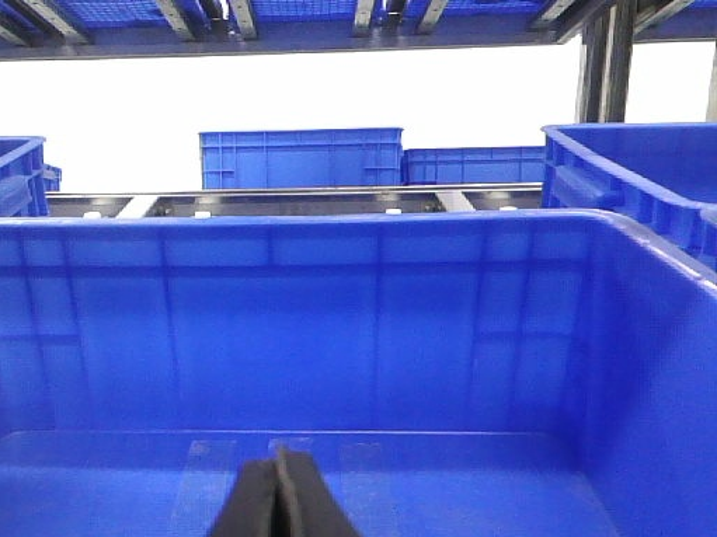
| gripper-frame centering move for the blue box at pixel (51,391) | 5.9 inches left, 5.6 inches down |
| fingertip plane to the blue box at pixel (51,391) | 13.2 inches |
